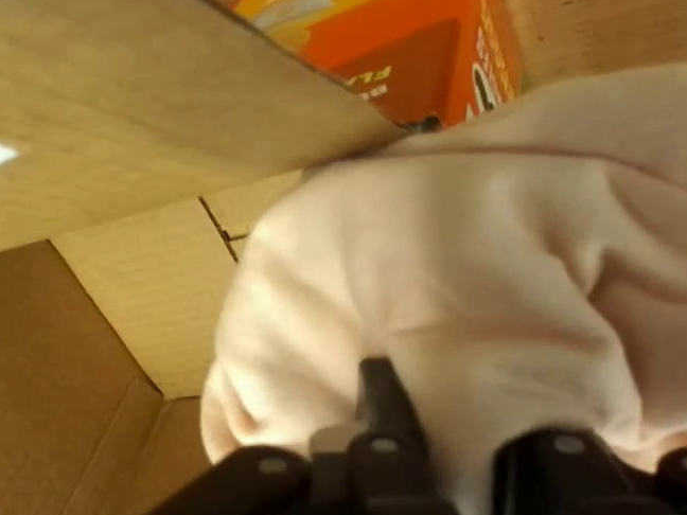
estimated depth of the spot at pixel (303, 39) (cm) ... 26
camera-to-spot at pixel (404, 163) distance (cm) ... 16
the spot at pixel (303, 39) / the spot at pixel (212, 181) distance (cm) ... 10
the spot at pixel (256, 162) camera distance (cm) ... 17
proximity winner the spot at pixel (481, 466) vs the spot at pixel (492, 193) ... spot at pixel (481, 466)
